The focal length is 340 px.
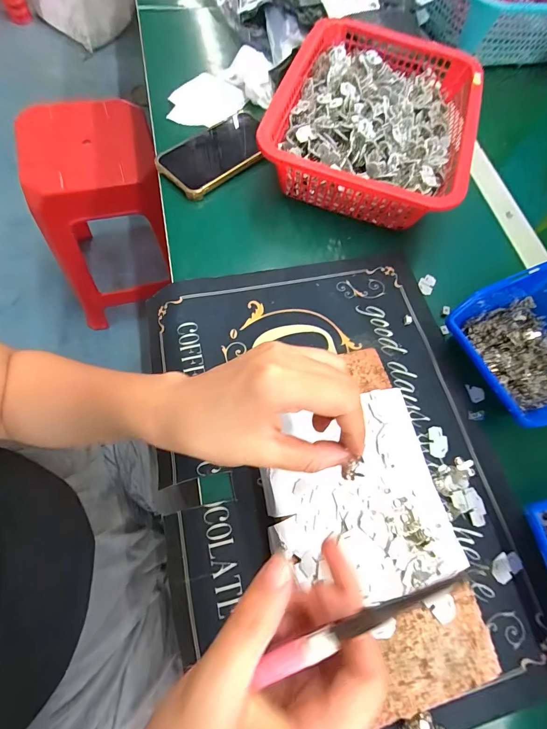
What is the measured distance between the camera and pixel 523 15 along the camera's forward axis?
0.502 meters

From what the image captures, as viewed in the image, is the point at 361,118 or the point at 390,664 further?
the point at 361,118

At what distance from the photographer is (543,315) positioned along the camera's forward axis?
0.348 meters

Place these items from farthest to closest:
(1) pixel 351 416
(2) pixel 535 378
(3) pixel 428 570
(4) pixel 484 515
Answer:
(2) pixel 535 378
(4) pixel 484 515
(3) pixel 428 570
(1) pixel 351 416

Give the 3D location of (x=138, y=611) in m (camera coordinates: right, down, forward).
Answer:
(-0.137, 0.251, 0.346)

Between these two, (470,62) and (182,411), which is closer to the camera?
(182,411)

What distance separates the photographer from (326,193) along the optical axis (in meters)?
0.371

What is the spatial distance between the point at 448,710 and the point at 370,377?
23.1 cm

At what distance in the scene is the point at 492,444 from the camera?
30.4 cm

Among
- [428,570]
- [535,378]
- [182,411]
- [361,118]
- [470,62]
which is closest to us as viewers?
[182,411]

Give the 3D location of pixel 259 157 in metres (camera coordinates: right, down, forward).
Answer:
(-0.017, -0.251, 0.412)

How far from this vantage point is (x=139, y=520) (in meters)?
0.399

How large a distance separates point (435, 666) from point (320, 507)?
11.0 centimetres

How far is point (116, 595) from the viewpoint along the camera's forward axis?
0.328 metres

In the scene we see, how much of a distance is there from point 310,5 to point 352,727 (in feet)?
2.233

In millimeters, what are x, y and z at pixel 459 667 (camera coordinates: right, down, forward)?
(112, 182, 204)

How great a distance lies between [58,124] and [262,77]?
0.634m

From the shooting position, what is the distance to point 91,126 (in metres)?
0.812

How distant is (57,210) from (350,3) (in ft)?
2.195

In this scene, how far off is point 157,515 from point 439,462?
321mm

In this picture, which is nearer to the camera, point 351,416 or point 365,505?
point 351,416

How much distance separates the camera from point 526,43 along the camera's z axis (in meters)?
0.548

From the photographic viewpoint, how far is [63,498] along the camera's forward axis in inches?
12.32
